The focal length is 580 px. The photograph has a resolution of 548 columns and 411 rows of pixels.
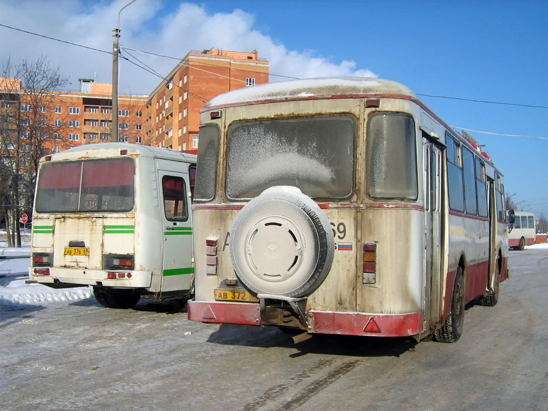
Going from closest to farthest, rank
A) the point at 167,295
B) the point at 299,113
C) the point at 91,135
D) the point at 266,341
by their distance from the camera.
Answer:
the point at 299,113 → the point at 266,341 → the point at 167,295 → the point at 91,135

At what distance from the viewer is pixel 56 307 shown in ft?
37.0

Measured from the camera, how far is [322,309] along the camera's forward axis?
20.1ft

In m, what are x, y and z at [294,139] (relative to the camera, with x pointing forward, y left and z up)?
(6.50, -0.23, 0.73)

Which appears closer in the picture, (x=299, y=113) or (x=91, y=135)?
(x=299, y=113)

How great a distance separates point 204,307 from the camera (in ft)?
21.9

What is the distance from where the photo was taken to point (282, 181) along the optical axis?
6457mm

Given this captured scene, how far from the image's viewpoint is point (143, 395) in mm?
5383

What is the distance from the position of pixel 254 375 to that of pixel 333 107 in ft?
9.82

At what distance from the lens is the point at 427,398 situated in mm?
5418

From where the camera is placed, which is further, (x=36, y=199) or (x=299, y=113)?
(x=36, y=199)

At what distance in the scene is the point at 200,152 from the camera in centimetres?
710

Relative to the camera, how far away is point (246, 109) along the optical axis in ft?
22.4

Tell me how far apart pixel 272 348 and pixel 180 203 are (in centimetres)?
402

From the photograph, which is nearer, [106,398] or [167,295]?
[106,398]

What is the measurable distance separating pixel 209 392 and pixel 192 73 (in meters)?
70.3

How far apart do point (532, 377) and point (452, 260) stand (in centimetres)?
183

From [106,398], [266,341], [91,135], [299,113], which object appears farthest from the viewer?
[91,135]

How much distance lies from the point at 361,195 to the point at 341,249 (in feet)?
1.96

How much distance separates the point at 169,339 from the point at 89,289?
562 cm

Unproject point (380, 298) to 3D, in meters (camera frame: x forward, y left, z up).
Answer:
(5.93, -1.08, -0.95)

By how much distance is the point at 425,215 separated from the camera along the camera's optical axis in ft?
20.9

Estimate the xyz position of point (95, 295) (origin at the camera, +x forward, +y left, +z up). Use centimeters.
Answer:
(1137, 348, -176)
